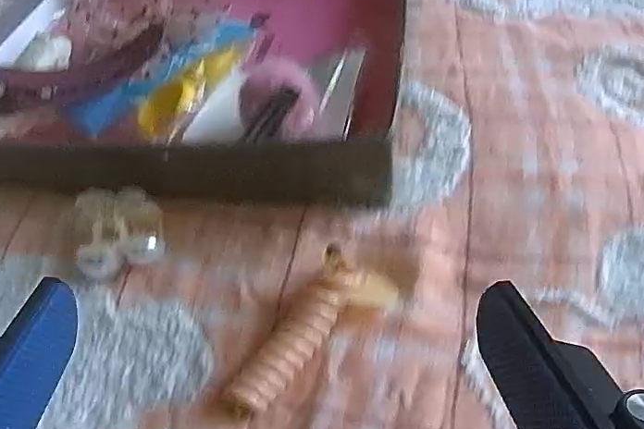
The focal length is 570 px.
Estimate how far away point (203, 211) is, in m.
0.27
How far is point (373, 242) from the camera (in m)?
0.24
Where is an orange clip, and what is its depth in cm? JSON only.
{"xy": [282, 346], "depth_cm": 20.6}
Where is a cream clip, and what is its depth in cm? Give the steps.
Location: (117, 235)
Opposite edges: (117, 192), (120, 275)
Size in pixels = √((120 − 117)² + (275 − 192)²) = 83 px
Real size ≈ 3.9 cm
Depth = focal length × real size ÷ size in pixels = 570 × 3.9 ÷ 83 = 26.8 cm
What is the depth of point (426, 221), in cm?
24.4
